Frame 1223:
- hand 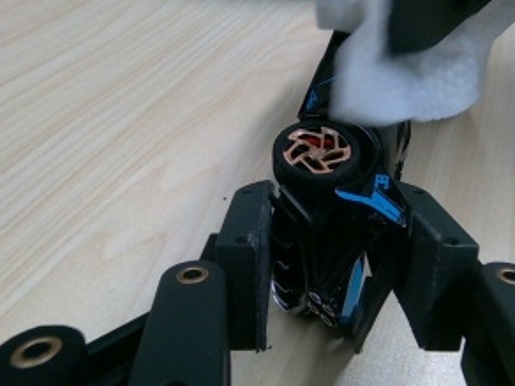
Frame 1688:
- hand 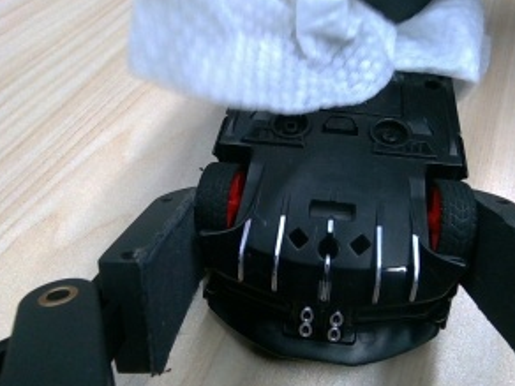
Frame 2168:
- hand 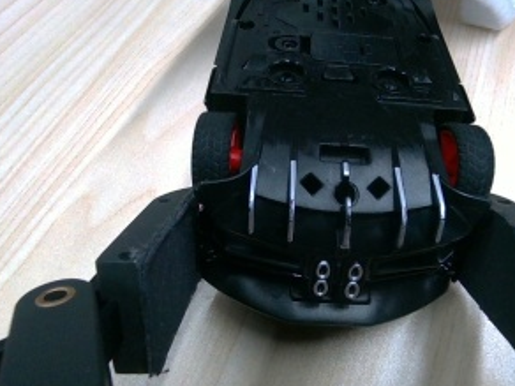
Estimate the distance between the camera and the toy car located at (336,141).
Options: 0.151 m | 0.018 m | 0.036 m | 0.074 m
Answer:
0.074 m
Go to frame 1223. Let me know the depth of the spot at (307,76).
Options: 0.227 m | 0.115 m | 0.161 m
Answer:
0.227 m
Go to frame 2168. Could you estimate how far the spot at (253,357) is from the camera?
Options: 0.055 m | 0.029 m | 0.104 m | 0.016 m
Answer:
0.104 m
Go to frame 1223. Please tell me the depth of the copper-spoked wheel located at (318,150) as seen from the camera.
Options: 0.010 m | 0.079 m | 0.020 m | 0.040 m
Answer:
0.079 m
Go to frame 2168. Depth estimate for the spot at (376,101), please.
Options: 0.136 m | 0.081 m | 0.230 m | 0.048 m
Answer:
0.081 m
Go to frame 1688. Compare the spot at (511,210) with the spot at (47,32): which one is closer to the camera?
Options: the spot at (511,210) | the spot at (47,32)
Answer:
the spot at (511,210)
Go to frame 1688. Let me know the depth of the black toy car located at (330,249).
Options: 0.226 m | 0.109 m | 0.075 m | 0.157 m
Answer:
0.075 m
